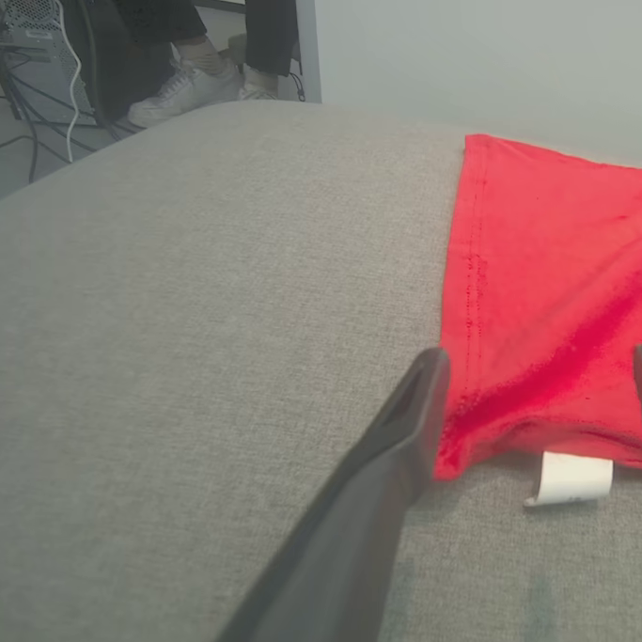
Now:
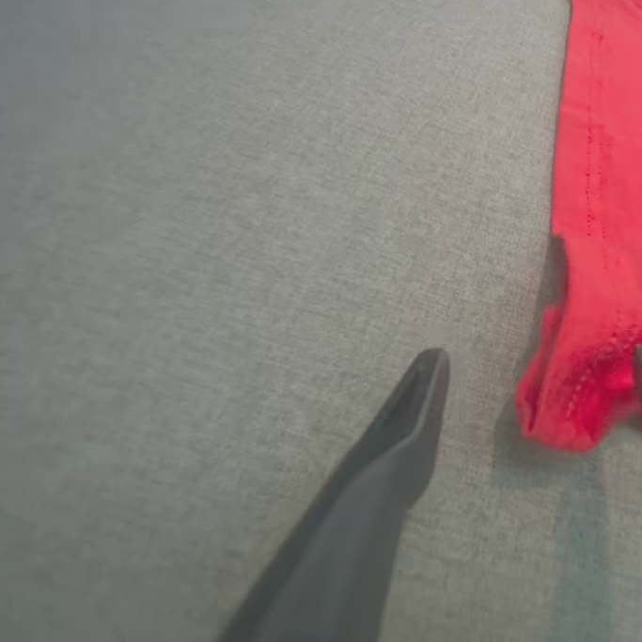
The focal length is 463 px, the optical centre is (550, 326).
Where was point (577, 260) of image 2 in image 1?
[455, 357]
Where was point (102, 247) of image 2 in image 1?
[116, 402]
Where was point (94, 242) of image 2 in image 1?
[110, 398]
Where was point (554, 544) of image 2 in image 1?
[448, 561]
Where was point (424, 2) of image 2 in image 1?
[346, 178]
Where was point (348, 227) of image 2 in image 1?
[290, 361]
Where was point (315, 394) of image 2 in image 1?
[271, 480]
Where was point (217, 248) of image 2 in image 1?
[197, 390]
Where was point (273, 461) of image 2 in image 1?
[243, 531]
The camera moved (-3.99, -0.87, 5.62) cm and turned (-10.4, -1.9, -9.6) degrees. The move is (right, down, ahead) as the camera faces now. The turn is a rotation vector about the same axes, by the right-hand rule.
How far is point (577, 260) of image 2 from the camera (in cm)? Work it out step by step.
Same point in image 1: (455, 357)
Lens distortion: small
With the camera's turn undone = (455, 357) rotated by (10.4, 1.9, 9.6) degrees = (473, 258)
Disparity in x = 473 − 577 = -104 px
Pixels from centre = 473 − 550 = -77 px
Depth = (focal length × move right − pixels from centre × move ahead) ÷ disparity = (463 × (-3.99) − (-77) × 5.62) ÷ (-104) = (-1847.37 − (-432.74)) ÷ (-104) = -1414.63 ÷ (-104) = 13.6 cm
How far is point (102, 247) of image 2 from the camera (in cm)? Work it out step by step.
Same point in image 1: (116, 402)
Lens distortion: too large to triangulate
Depth by eye ≈ 11.5 cm
